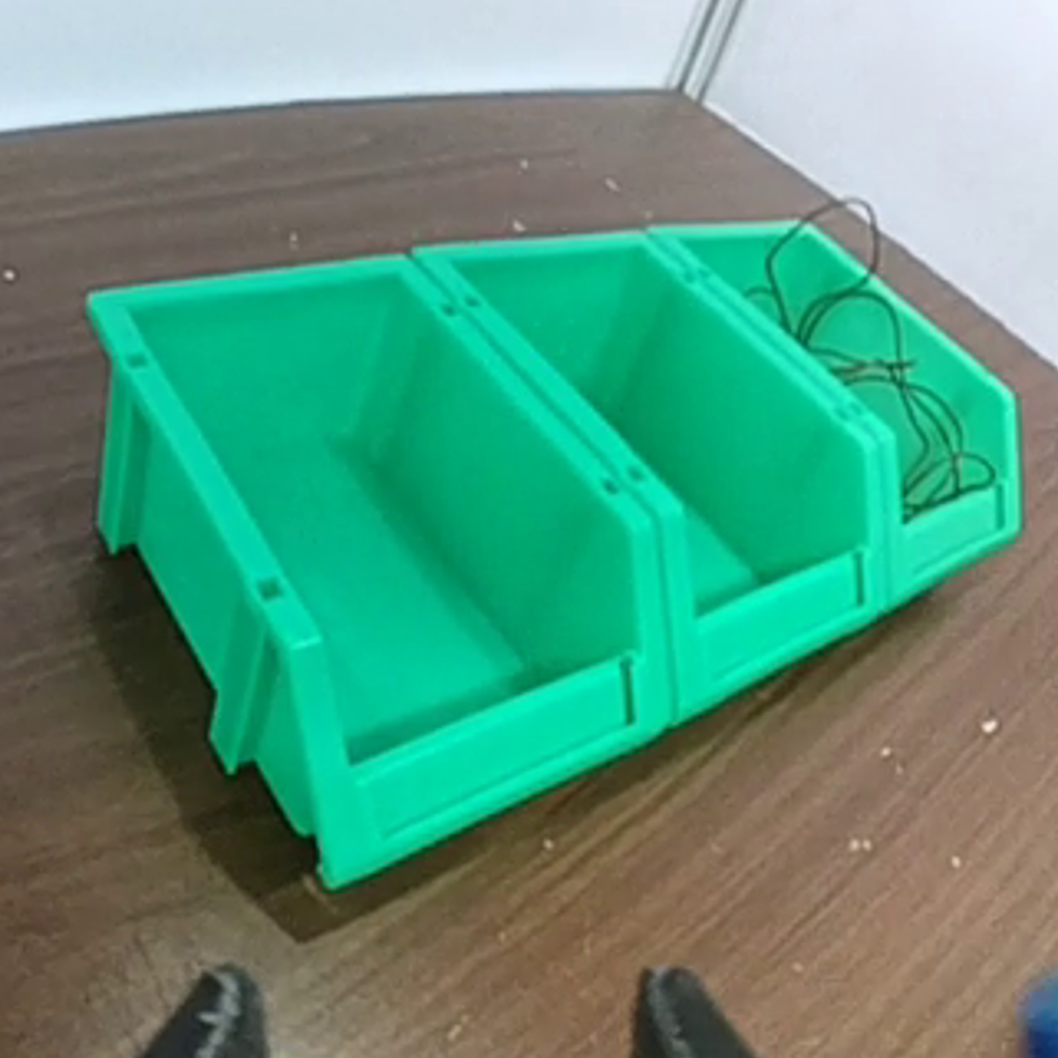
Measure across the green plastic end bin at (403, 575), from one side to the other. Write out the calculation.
True size ≈ 13.1 cm
Edge pixels: (177, 619), (559, 419)
Size in pixels = √((559 - 177)² + (619 - 419)²) = 431 px
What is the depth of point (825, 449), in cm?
39.2
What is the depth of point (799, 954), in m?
0.304
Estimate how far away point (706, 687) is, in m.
0.329
